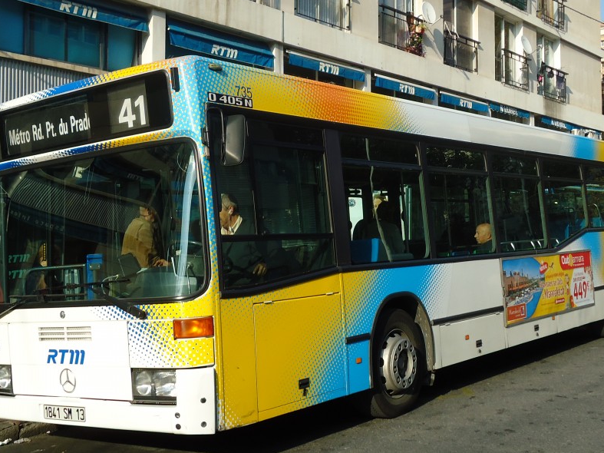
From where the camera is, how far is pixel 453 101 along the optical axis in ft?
76.6

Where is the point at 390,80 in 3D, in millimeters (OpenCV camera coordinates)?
(2182, -3613, 20801)

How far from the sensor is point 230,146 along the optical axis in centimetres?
584

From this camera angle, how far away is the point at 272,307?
6323mm

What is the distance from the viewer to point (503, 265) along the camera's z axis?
959cm

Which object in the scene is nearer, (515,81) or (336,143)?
(336,143)

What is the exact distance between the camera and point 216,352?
19.0 ft

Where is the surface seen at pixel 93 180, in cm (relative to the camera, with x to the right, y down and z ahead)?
(-156, -35, 635)

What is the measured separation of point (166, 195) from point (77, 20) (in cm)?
920

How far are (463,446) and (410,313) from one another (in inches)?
69.7

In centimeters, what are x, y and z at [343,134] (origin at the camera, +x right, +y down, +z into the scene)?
(36, -80, 740)

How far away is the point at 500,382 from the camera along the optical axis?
9301 millimetres

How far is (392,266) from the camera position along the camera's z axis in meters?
7.80

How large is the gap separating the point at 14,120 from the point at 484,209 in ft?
16.6

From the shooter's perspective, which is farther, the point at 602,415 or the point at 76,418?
the point at 602,415

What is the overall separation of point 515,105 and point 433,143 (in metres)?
19.0

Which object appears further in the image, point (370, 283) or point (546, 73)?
point (546, 73)

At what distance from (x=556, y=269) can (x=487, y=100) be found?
15.2 m

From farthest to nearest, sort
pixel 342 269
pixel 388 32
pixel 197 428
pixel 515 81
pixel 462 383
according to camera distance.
pixel 515 81 → pixel 388 32 → pixel 462 383 → pixel 342 269 → pixel 197 428

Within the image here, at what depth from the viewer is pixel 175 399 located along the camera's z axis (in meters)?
5.74

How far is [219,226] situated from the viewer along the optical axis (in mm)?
5883

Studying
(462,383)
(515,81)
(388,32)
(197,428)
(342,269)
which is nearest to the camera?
(197,428)

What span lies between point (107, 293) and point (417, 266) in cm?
325
